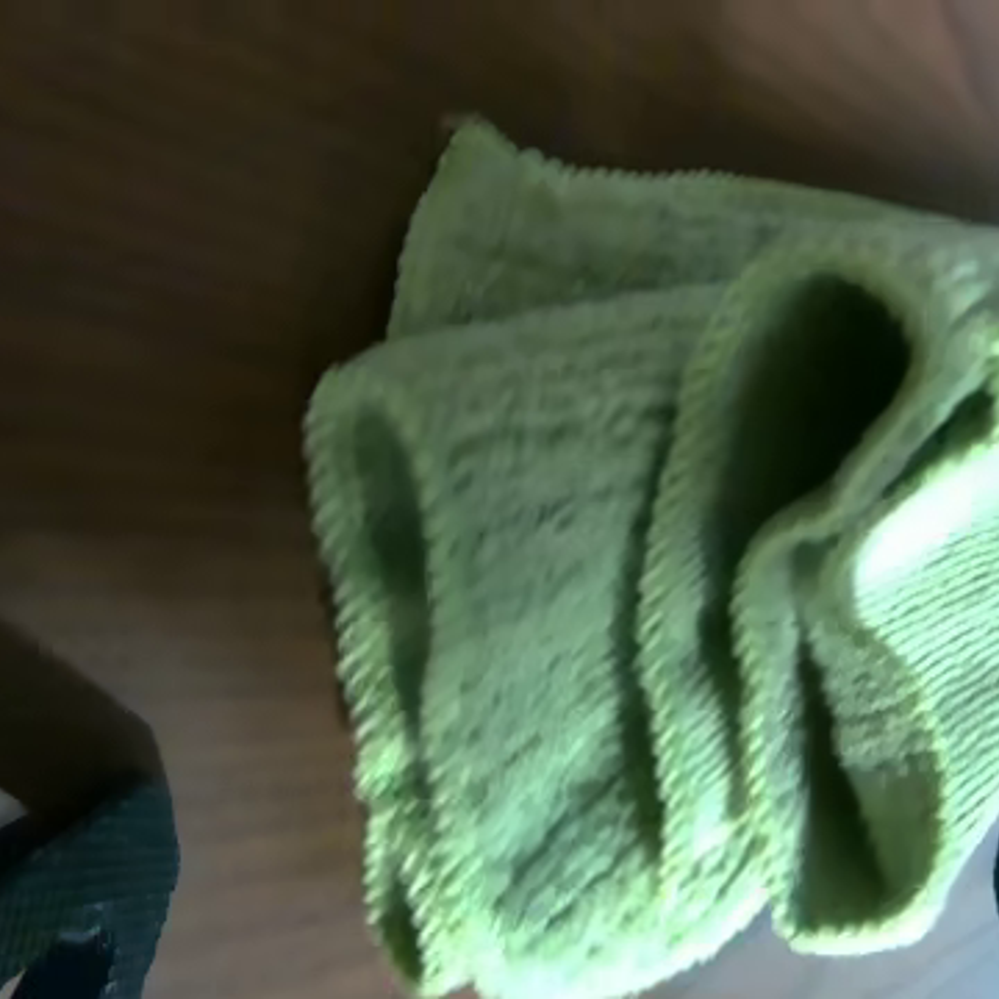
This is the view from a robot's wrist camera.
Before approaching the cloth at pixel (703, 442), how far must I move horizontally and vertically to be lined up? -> Right 0.6 in / up 1.3 in.
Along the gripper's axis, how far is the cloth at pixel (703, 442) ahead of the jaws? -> Approximately 0.8 in.
